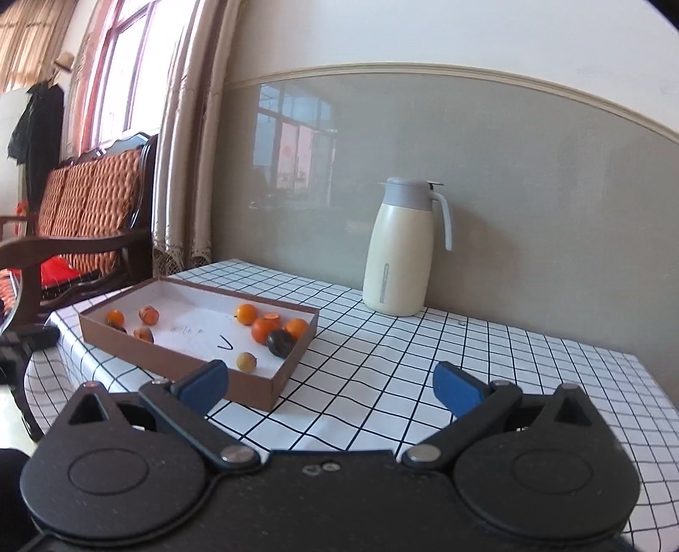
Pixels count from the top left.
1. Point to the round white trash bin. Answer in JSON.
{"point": null}
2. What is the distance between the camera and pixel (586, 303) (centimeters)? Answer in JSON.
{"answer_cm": 54.6}
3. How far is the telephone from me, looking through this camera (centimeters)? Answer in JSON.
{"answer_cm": null}
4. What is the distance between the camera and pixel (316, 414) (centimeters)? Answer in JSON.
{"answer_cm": 33.5}
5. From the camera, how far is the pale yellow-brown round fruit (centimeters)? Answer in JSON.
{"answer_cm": 38.2}
